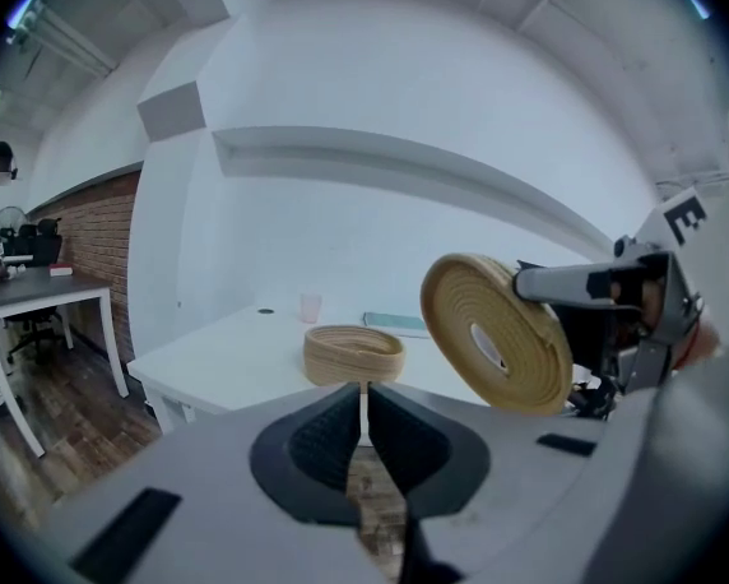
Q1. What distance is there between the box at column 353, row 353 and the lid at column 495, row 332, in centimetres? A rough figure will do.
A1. It's about 22 cm.

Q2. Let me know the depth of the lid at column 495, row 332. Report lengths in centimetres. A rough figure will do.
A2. 18 cm or so.

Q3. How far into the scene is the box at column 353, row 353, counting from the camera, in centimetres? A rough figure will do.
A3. Roughly 32 cm.

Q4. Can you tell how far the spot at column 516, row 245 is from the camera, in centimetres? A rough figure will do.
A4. Roughly 83 cm from the viewpoint.

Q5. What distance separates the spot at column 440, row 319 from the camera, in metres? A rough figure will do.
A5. Approximately 0.25 m.

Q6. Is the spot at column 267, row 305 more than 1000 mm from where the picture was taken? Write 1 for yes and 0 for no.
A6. 0

